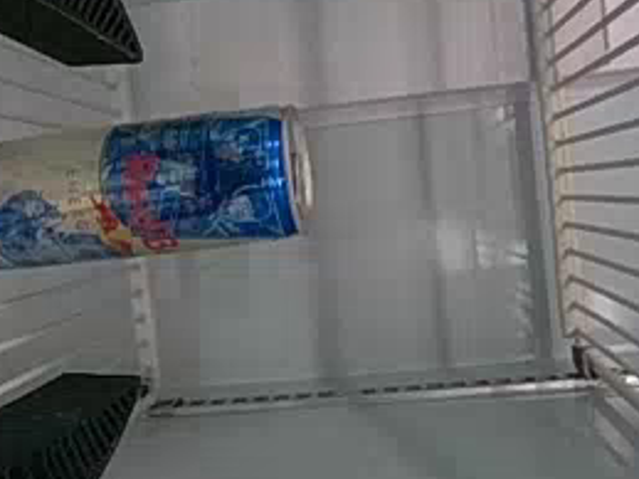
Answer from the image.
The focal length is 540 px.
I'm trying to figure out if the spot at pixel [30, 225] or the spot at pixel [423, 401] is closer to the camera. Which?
The spot at pixel [30, 225].
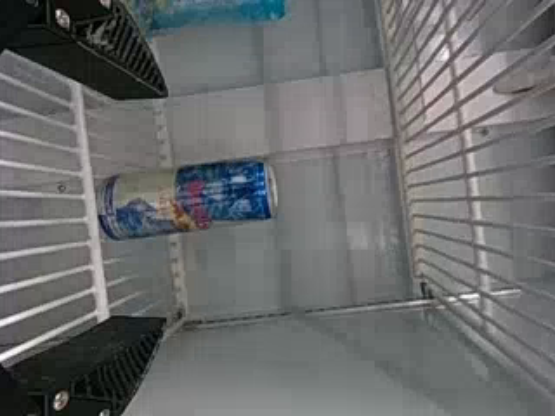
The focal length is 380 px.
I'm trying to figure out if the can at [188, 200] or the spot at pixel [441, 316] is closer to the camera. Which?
The can at [188, 200].
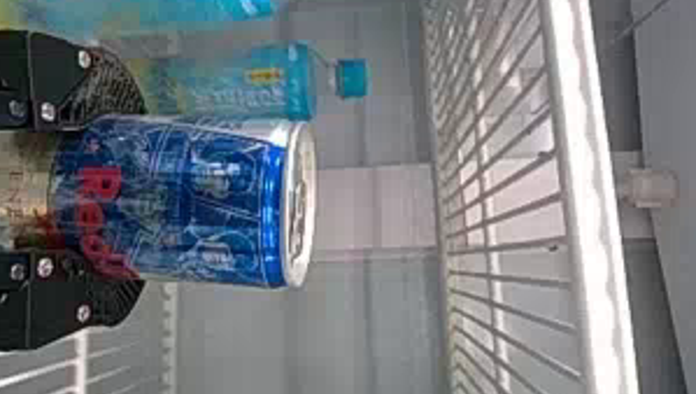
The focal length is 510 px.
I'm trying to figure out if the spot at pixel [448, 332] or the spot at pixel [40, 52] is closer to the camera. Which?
The spot at pixel [40, 52].
